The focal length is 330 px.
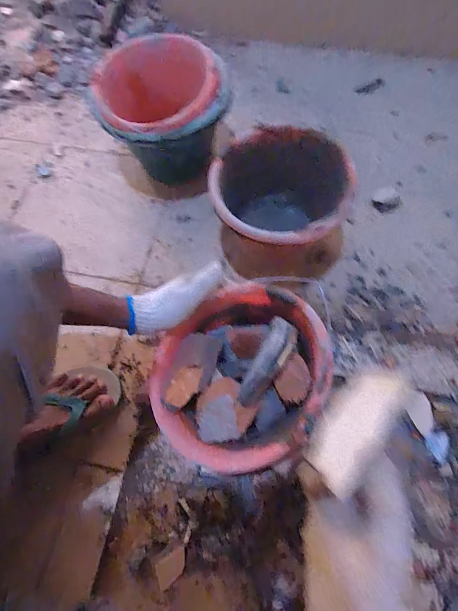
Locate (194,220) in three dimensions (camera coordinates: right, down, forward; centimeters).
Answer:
(-7.5, -18.7, 71.9)

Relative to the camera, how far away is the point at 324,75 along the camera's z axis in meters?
0.846

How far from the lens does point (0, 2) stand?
3.204ft

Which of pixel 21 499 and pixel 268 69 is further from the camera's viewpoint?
pixel 268 69

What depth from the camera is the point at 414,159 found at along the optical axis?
755 millimetres

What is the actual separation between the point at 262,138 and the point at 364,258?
0.310 meters

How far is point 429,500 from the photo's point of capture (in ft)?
1.691

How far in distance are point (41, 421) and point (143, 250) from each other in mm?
369

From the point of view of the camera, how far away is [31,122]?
82.3cm

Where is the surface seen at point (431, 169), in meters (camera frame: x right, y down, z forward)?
(0.468, -0.314, 0.757)

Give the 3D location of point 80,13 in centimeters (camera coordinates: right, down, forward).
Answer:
(-42.3, -83.2, 93.6)

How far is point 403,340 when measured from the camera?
61.4cm

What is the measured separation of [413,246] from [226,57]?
696mm

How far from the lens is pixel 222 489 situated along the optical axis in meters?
0.531

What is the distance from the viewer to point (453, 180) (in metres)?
0.751

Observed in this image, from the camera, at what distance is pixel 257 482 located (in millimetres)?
537

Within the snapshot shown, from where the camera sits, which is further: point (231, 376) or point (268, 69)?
point (268, 69)

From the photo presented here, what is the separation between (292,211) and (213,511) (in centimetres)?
56.1

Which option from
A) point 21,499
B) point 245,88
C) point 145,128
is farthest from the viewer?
point 245,88

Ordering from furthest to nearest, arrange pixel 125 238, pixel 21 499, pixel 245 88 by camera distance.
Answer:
pixel 245 88, pixel 125 238, pixel 21 499

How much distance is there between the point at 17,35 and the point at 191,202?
0.720 m

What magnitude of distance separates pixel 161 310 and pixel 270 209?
359 millimetres

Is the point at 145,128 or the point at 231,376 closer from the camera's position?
the point at 231,376
